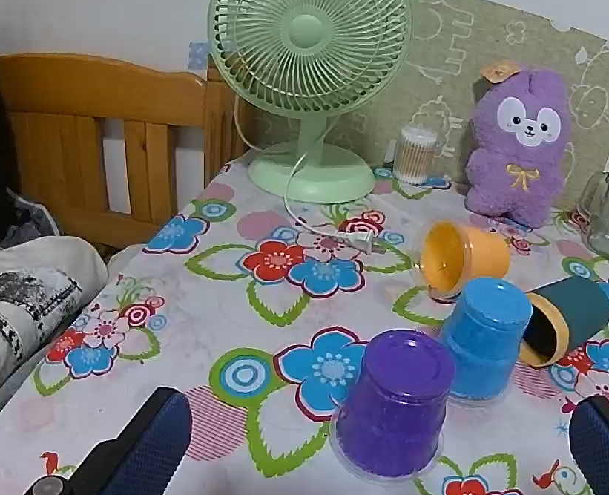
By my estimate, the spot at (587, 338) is 13.8 inches from the camera.
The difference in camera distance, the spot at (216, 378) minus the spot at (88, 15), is -14.2 inches.
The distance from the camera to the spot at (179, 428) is 4.3 inches.
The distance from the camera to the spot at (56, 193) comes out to 34.0 inches.
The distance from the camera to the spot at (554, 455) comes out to 10.7 inches.
